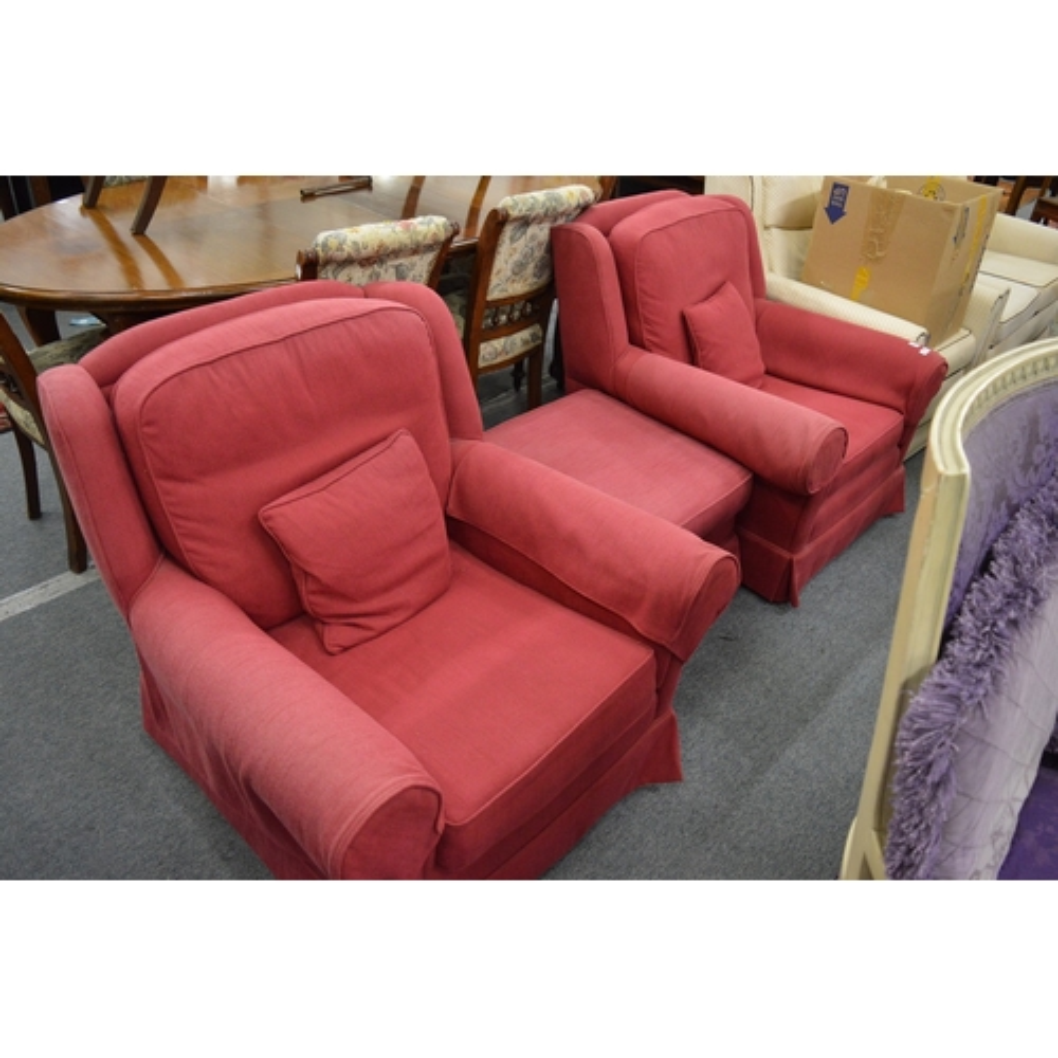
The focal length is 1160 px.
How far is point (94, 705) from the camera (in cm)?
222.3
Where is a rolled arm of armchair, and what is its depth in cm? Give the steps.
Pixel: (286, 735)
Edge pixels: (142, 591), (422, 870)
Apparent size = √((422 − 142)² + (870 − 591)²) = 395 px
Real size ≈ 53.0 cm
Depth = focal length × real size ÷ apparent size = 1160 × 53.0 ÷ 395 = 155.6 cm
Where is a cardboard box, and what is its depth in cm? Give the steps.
Pixel: (902, 244)
Edge pixels: (813, 235), (982, 252)
Apparent size = √((982 − 813)² + (252 − 235)²) = 170 px
Real size ≈ 41.8 cm
Depth = focal length × real size ÷ apparent size = 1160 × 41.8 ÷ 170 = 285.2 cm
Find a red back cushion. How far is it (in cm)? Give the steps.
Pixel: (269, 430)
Edge pixels: (151, 519), (422, 320)
Apparent size = √((422 − 151)² + (519 − 320)²) = 336 px
Real size ≈ 52.6 cm
Depth = focal length × real size ÷ apparent size = 1160 × 52.6 ÷ 336 = 181.6 cm
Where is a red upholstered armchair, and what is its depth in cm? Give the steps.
Pixel: (371, 587)
Edge pixels: (98, 352), (618, 796)
Apparent size = √((618 − 98)² + (796 − 352)²) = 684 px
Real size ≈ 107.9 cm
Depth = focal length × real size ÷ apparent size = 1160 × 107.9 ÷ 684 = 183.0 cm
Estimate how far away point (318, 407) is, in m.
1.855
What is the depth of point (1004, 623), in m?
1.348
